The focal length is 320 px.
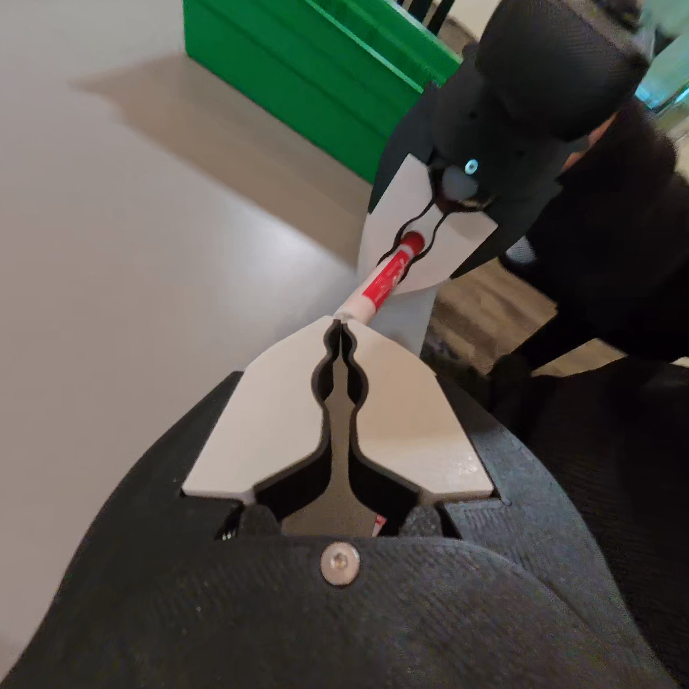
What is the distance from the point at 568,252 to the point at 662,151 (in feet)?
0.272

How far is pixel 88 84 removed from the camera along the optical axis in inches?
9.87

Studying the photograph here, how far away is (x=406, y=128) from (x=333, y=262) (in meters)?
0.123

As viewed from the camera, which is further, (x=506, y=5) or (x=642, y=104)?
(x=642, y=104)

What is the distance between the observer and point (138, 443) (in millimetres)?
158

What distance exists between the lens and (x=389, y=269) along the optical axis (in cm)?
19.9

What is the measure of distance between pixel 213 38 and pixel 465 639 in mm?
449

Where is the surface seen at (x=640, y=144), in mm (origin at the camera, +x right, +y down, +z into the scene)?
(191, -129, 207)

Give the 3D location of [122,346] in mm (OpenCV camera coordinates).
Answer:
(-120, 1, 175)

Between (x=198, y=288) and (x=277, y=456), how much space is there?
0.571 ft

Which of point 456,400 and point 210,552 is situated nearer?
point 210,552

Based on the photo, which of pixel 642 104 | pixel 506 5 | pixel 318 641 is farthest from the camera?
pixel 642 104

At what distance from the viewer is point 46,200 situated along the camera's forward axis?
19.4cm

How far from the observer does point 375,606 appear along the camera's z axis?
0.046 m

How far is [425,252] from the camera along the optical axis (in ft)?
0.675

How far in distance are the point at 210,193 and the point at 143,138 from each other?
0.065 meters

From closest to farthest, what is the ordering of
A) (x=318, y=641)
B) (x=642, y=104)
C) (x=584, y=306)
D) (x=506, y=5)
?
1. (x=318, y=641)
2. (x=506, y=5)
3. (x=642, y=104)
4. (x=584, y=306)

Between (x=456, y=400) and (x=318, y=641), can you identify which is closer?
(x=318, y=641)

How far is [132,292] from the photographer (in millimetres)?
191

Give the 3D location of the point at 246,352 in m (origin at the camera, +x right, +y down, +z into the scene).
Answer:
(-0.062, 0.005, 0.206)

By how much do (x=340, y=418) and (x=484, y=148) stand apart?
0.571 ft

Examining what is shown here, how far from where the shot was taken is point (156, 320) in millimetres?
189

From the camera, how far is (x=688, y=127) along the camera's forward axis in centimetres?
266.5
